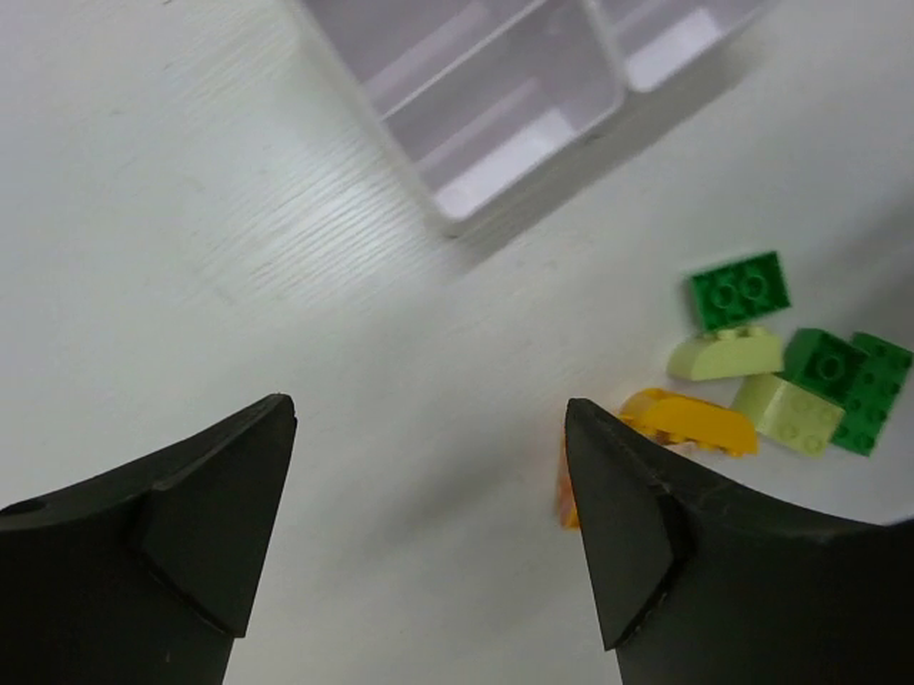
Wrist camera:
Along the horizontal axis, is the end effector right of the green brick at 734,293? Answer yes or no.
No

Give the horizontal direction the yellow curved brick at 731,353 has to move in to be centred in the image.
Left

